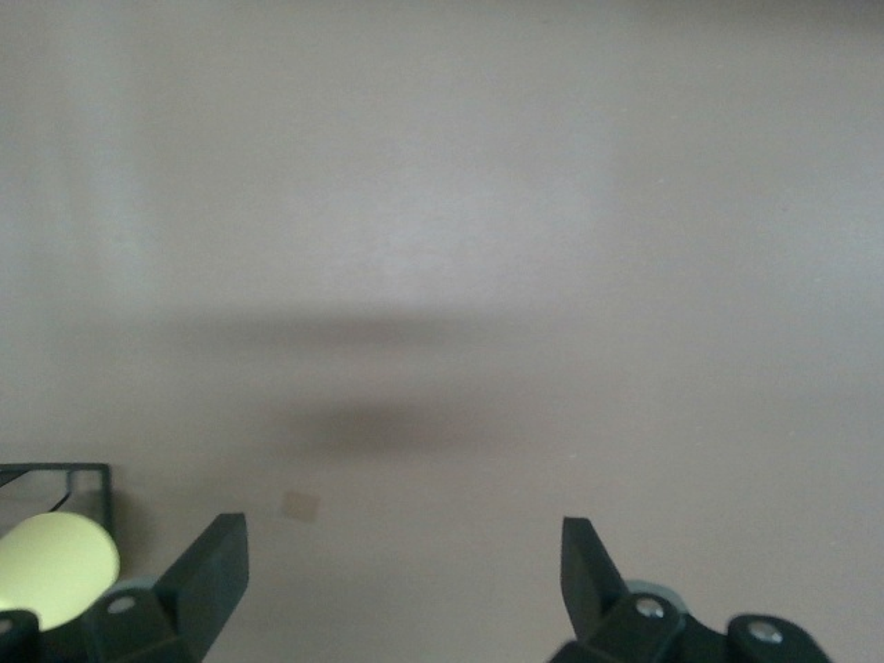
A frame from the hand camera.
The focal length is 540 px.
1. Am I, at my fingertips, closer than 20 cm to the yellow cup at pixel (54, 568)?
No.
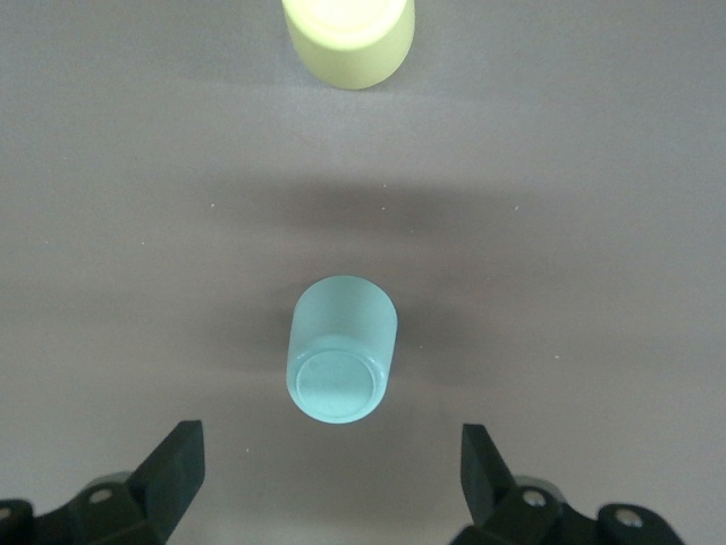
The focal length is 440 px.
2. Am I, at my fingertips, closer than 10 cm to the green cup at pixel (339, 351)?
Yes.
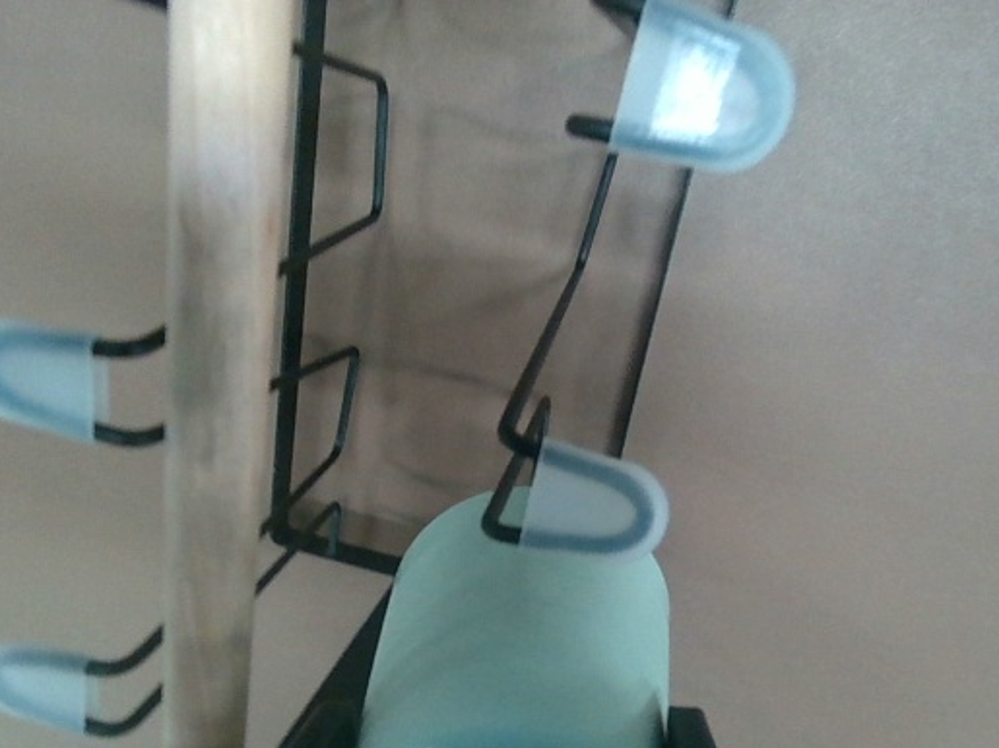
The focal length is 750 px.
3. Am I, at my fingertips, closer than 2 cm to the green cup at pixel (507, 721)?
No.
